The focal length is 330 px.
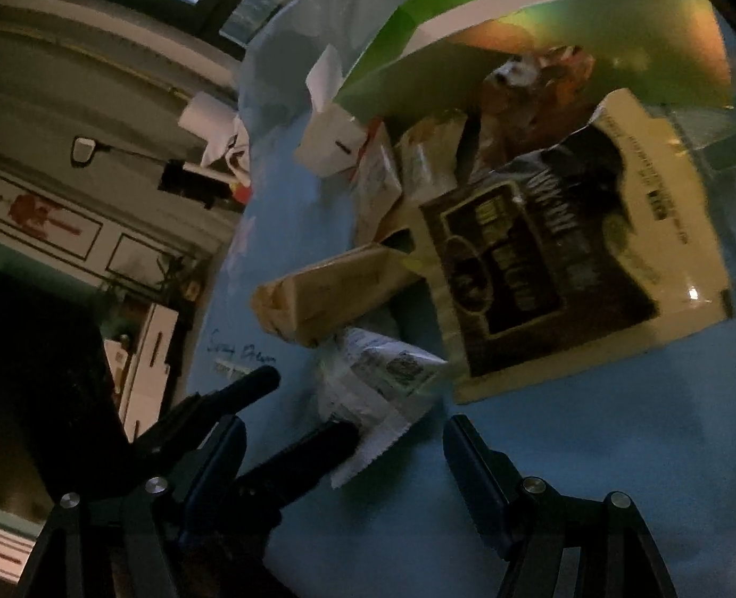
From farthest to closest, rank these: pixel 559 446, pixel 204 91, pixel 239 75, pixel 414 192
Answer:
1. pixel 204 91
2. pixel 239 75
3. pixel 414 192
4. pixel 559 446

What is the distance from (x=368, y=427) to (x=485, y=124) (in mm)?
150

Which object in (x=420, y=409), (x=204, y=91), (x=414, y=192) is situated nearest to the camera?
(x=420, y=409)

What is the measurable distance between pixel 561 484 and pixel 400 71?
221 millimetres

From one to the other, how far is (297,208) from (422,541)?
1.067 feet

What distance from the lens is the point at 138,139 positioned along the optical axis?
1177 mm

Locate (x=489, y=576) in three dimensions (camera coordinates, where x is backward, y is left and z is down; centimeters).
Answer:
(-7.9, -4.6, 9.6)

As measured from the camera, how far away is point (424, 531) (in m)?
0.11

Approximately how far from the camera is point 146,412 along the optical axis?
1572 millimetres

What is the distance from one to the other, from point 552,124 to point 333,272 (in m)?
0.11

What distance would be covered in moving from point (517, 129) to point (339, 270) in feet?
0.33

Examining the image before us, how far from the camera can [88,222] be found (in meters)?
1.65

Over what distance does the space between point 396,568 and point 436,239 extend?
0.464ft

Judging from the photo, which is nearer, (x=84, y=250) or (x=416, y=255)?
(x=416, y=255)

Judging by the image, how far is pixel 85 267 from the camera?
5.320 ft

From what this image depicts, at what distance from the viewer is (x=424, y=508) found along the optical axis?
0.368 feet

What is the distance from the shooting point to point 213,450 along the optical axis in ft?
0.27

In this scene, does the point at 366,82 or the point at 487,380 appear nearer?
the point at 487,380

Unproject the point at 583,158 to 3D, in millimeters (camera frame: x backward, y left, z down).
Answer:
(-85, -72, -48)

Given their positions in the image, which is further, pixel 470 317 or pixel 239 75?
pixel 239 75

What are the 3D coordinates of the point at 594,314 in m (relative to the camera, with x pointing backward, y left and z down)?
(-0.095, -0.079, 0.003)

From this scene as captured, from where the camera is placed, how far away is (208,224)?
188.6cm

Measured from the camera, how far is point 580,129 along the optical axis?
8.5 cm
